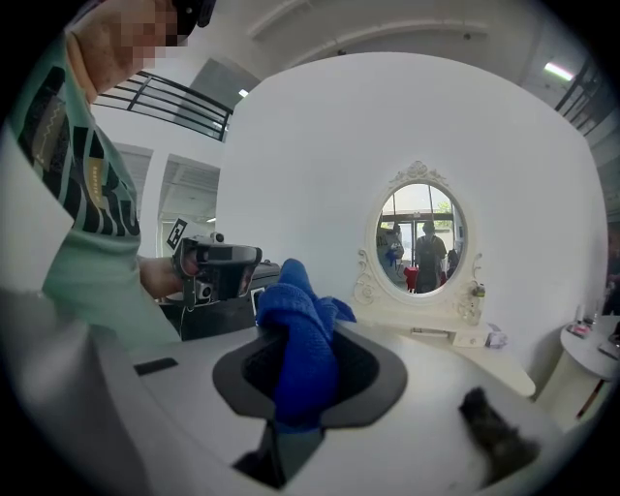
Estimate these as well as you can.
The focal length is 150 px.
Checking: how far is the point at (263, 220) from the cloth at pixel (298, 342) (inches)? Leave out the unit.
49.5

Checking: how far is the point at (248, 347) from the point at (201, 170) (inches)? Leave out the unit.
113.8

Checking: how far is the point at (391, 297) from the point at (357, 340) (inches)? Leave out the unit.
29.1

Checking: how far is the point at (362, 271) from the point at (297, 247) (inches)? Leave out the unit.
19.0

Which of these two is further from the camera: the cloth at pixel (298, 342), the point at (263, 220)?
point at (263, 220)

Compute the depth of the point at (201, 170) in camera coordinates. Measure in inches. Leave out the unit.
75.0

